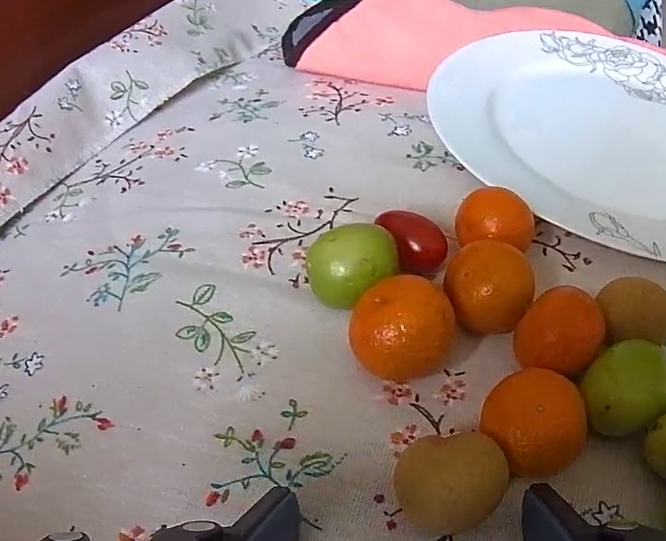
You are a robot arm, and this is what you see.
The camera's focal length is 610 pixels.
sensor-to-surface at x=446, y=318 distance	19 centimeters
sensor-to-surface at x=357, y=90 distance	34 centimeters
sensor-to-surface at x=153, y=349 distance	21 centimeters
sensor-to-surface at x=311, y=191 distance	27 centimeters
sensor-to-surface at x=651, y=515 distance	15 centimeters
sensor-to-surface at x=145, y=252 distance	25 centimeters
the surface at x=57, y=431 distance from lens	19 centimeters
